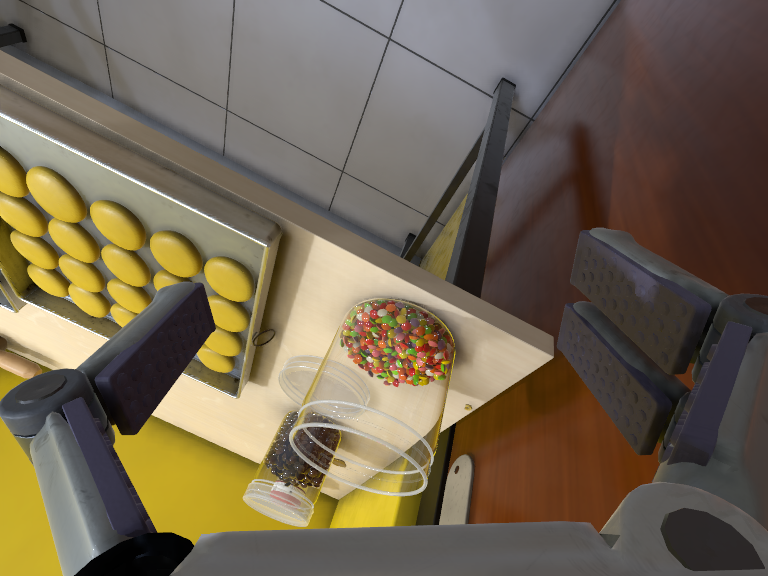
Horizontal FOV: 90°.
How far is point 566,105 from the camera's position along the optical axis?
2.292 ft

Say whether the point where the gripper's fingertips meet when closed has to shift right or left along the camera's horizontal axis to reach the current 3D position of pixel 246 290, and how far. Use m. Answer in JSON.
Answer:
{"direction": "left", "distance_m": 0.119}

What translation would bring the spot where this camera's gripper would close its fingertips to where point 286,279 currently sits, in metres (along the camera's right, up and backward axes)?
(-0.084, 0.011, -0.194)

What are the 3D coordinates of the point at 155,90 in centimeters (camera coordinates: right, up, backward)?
(-65.9, 57.0, -110.8)

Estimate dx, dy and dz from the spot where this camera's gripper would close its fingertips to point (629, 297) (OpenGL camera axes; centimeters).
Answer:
(6.1, 0.1, 3.3)

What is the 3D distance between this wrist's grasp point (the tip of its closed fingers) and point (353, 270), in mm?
166

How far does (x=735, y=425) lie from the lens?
0.166 ft

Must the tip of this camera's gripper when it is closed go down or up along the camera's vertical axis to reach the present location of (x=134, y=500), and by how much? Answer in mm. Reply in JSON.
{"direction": "down", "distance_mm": 29}

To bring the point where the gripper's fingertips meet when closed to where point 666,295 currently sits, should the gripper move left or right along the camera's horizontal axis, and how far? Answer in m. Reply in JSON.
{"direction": "right", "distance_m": 0.061}

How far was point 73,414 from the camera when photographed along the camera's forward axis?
0.246 feet

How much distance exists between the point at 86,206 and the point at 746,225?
489 millimetres

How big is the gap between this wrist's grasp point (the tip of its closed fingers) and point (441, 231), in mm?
1056

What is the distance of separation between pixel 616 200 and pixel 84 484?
450 mm

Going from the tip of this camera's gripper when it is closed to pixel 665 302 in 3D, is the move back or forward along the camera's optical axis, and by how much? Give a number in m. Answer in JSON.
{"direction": "back", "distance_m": 0.045}

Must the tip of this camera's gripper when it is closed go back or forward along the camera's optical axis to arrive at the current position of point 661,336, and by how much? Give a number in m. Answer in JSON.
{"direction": "back", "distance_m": 0.044}

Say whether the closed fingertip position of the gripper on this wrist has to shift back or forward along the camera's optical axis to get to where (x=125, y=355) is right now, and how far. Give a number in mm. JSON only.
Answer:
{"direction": "back", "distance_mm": 39}

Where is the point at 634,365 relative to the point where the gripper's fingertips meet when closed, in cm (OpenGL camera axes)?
(6.4, -1.7, 3.0)

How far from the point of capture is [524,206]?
64.9 cm

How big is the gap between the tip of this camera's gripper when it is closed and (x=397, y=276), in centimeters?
15.7

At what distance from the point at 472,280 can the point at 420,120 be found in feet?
2.265
